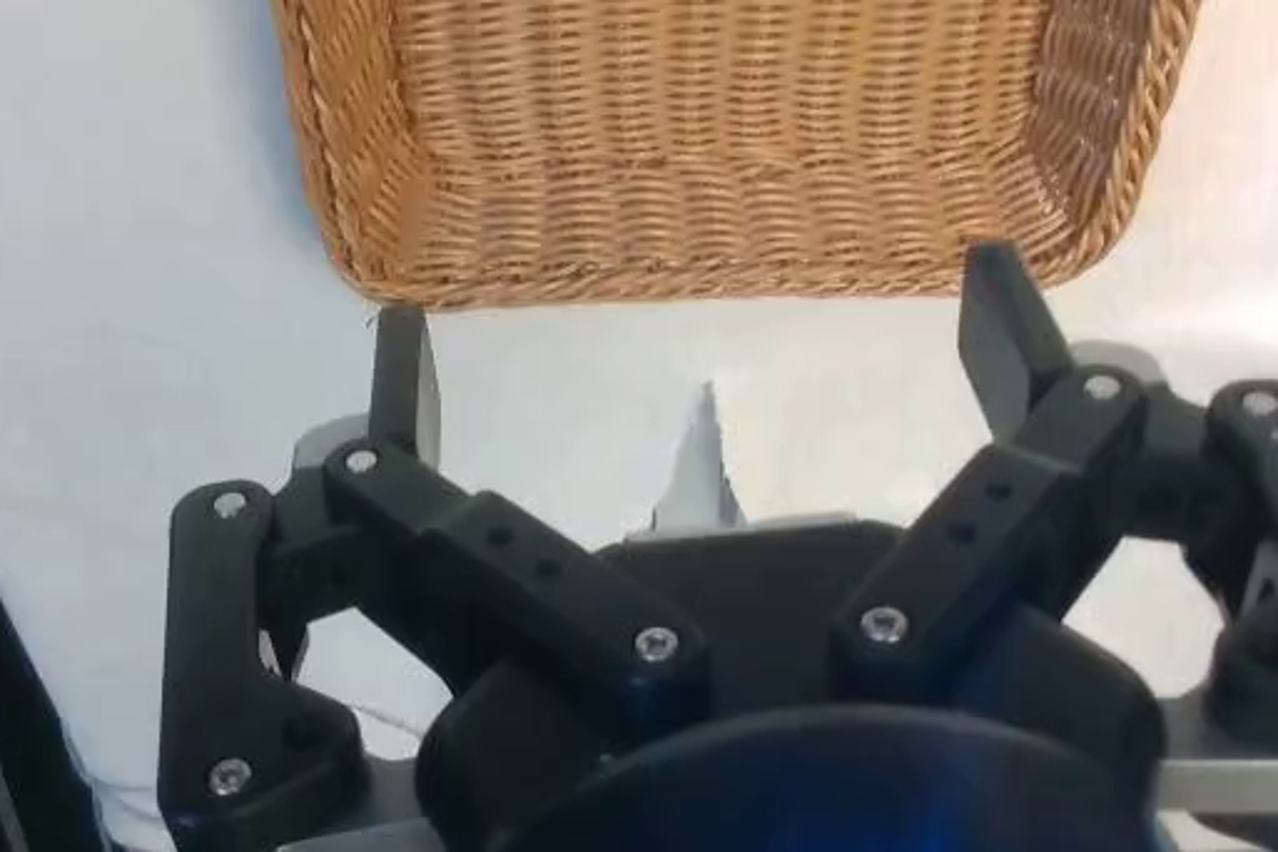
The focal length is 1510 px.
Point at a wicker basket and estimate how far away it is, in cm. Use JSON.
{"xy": [576, 90], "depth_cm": 56.9}
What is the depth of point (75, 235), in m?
0.636
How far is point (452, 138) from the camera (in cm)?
58.5
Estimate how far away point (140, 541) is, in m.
0.770
